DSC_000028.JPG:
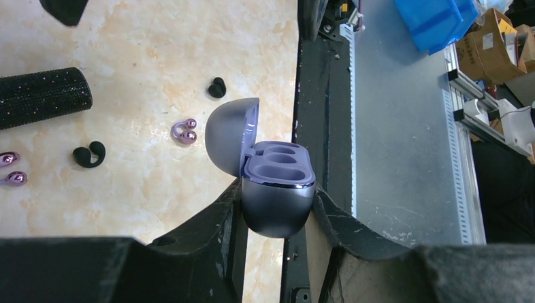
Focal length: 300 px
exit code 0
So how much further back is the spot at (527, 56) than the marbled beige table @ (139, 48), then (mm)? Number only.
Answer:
2339
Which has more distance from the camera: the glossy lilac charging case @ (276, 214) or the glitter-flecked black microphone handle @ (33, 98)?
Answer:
glitter-flecked black microphone handle
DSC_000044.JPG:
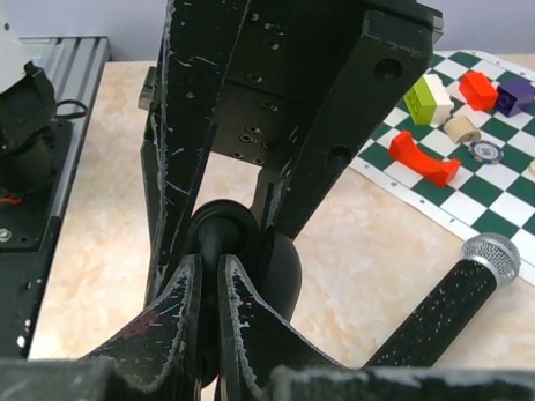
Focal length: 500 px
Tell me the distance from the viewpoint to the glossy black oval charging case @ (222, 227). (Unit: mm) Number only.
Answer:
149
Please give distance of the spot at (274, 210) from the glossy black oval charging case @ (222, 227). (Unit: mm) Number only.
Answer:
27
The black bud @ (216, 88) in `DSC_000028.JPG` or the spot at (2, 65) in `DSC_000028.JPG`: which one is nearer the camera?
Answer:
spot at (2, 65) in `DSC_000028.JPG`
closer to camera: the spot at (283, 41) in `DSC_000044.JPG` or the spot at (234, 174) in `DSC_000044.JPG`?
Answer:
spot at (283, 41) in `DSC_000044.JPG`
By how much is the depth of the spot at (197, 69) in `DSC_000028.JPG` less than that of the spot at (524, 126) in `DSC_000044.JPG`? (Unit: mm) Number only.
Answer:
285
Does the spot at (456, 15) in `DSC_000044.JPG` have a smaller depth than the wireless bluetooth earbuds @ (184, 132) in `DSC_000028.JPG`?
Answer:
No.
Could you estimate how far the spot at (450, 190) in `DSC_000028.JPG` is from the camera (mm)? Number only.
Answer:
648
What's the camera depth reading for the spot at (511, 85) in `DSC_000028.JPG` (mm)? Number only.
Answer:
3671
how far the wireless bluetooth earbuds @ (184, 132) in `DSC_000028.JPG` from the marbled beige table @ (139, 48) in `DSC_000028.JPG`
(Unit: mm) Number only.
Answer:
109
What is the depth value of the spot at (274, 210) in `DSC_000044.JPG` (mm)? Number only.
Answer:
170
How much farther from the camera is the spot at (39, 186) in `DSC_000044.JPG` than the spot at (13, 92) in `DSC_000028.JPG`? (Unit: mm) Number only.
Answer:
303
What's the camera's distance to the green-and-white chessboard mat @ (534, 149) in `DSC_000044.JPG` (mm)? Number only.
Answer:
624
